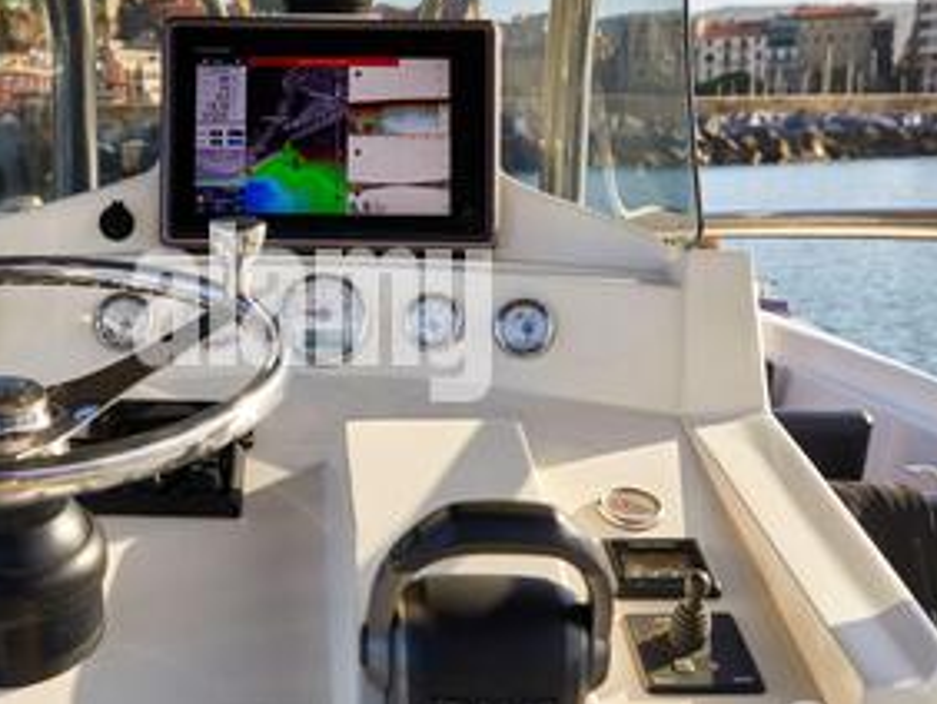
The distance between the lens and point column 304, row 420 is 5.9 ft.
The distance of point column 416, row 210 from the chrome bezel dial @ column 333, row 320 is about 0.6 ft.
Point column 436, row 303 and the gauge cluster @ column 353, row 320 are 0.3 ft apart.
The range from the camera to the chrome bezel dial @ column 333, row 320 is 6.1 ft.
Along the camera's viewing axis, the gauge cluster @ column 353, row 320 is 6.1 ft out.
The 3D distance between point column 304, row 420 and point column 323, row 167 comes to 1.0 ft.
